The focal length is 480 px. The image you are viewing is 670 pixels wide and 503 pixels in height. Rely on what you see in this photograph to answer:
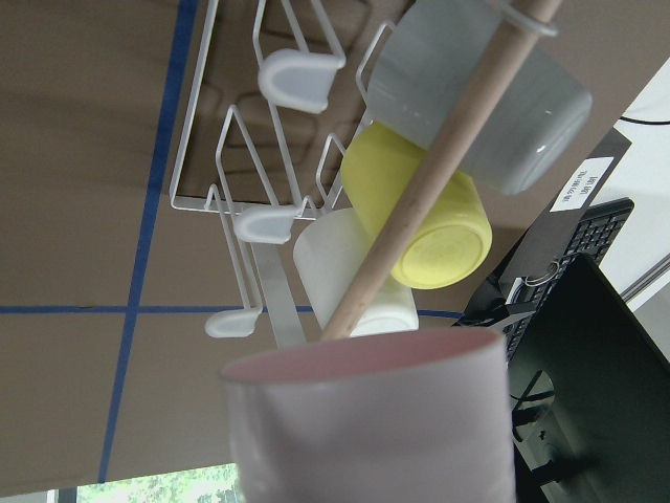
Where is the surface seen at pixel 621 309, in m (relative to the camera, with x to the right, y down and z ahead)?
(0.302, 0.063, 0.512)

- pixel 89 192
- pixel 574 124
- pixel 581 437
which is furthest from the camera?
pixel 581 437

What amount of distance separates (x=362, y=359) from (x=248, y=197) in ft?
0.910

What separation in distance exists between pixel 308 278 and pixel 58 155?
0.599 feet

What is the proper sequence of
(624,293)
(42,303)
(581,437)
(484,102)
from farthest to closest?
(624,293), (581,437), (42,303), (484,102)

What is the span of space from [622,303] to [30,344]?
58.8 cm

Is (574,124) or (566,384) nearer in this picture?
(574,124)

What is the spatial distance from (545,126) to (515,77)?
2.4cm

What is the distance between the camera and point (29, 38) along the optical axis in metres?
0.264

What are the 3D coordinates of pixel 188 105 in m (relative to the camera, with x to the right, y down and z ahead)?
(-0.097, -0.095, 0.319)

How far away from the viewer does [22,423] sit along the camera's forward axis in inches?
20.61

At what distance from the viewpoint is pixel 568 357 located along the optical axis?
1.975 ft

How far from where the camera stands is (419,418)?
0.296 feet

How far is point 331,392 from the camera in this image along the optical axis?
8.9cm

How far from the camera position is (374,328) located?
284mm

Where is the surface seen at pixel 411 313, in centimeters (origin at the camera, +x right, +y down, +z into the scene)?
(4.5, 3.8, 28.7)

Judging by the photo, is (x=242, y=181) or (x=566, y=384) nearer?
(x=242, y=181)

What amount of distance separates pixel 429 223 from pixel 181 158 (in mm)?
192

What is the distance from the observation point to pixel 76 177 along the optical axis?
332mm

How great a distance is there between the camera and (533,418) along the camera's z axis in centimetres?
70.4

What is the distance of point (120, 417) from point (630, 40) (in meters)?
0.645

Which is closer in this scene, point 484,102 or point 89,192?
point 484,102

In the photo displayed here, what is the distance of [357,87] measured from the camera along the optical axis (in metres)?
0.347
